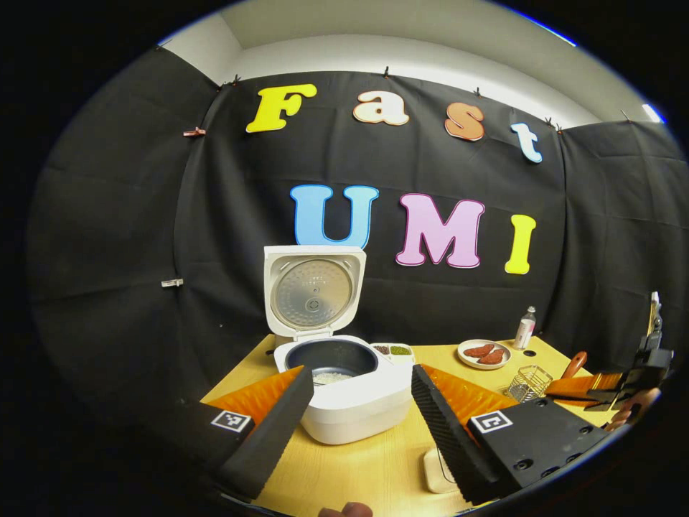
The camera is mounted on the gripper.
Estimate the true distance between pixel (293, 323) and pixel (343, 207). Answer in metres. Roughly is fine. The Euclidean distance from pixel (293, 323) to pixel (343, 207) measures 0.49m.
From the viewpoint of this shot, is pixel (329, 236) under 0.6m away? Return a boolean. False
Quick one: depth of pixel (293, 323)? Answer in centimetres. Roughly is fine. Pixel (293, 323) lies at roughly 53cm from the camera.
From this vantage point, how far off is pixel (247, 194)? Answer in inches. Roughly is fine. Seen from the camera, pixel (247, 194) lies at a depth of 32in.
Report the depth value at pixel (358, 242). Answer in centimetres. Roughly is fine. The camera sees pixel (358, 242) at a depth of 82cm.
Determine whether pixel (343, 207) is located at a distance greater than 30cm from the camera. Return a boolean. True
